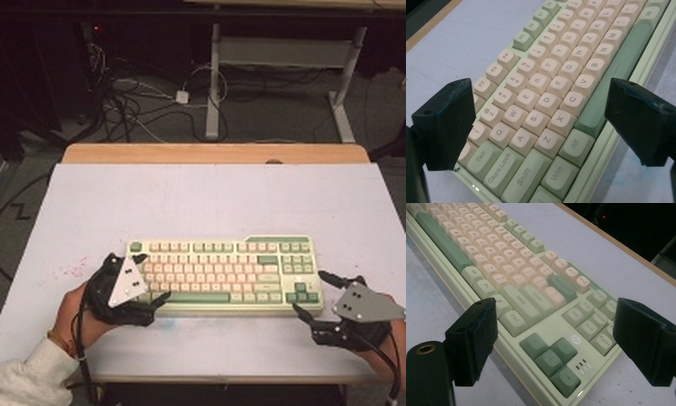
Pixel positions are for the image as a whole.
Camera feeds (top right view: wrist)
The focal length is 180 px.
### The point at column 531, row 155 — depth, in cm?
13.1 cm

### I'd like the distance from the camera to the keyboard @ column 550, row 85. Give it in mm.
159 mm

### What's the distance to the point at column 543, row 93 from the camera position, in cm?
15.7 cm

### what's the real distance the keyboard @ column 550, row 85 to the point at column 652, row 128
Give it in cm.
9.4 cm

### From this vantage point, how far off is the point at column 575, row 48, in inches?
6.8 in

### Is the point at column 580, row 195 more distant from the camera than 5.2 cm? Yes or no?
yes

